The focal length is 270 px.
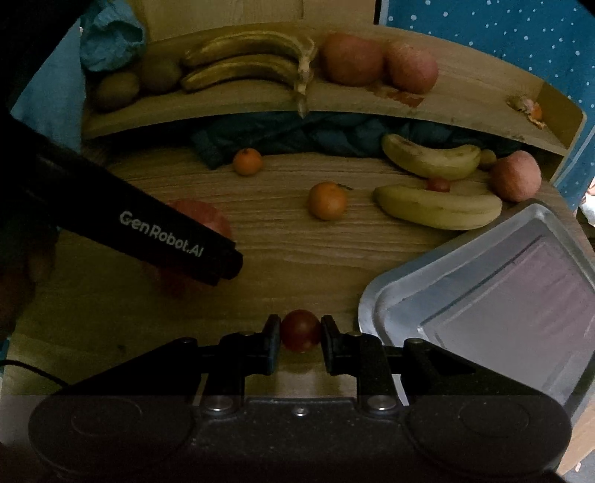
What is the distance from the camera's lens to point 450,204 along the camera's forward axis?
0.20 m

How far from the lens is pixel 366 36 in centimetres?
25.0

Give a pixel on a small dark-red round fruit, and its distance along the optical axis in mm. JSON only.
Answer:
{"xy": [300, 331], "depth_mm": 131}

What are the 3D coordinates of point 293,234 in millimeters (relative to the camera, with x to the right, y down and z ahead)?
(-6, -17, 228)

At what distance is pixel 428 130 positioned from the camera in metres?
0.26

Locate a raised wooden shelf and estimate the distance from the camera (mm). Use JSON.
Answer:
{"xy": [223, 112], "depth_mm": 246}

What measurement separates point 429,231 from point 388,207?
0.04 m

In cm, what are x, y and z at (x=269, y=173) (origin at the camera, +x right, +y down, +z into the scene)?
(-3.1, -8.3, 27.3)

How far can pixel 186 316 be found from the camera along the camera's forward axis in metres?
0.19

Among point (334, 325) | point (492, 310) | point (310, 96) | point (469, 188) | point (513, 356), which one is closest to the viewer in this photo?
point (334, 325)

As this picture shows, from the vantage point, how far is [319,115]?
0.26m

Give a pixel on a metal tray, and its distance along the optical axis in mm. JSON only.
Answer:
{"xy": [483, 297], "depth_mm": 190}

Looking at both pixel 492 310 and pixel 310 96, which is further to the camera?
pixel 310 96

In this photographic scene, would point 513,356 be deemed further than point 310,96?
No

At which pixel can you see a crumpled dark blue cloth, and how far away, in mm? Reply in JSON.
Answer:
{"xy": [298, 138], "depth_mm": 276}

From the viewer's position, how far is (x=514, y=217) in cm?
22.7

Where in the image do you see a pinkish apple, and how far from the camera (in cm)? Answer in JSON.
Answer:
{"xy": [515, 175], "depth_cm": 22.0}

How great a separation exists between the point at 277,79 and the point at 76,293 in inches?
11.62

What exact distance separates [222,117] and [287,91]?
7.2 centimetres

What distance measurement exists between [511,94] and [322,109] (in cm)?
32.1

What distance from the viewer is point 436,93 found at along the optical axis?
0.876ft

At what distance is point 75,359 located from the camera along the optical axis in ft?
0.52
